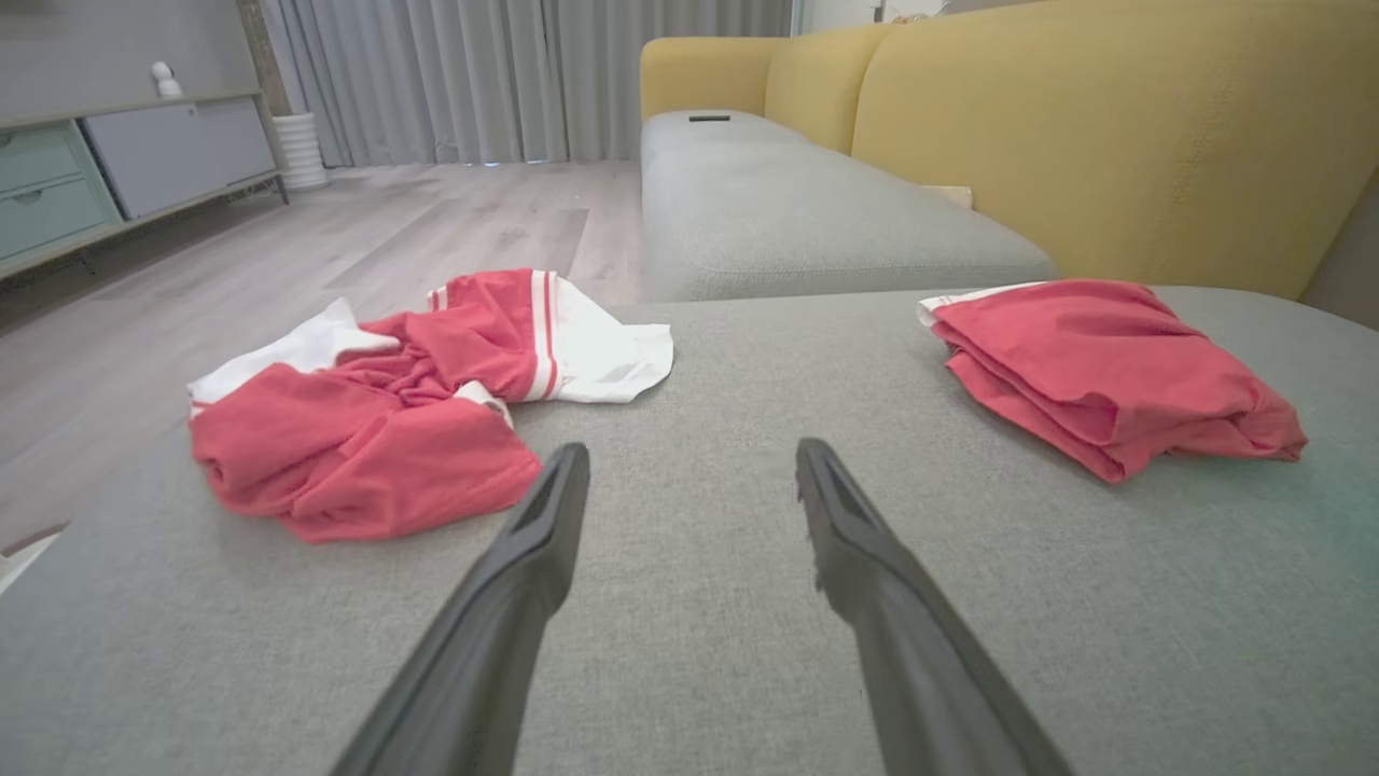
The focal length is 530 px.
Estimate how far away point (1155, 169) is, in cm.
63.8
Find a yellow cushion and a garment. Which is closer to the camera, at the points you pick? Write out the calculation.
Yellow cushion: at (821, 60), depth ≈ 179.2 cm
Garment: at (357, 443), depth ≈ 23.3 cm
Comparison: 23.3 < 179.2
Closer to the camera: garment
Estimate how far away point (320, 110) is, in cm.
329.7
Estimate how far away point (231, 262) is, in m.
1.799
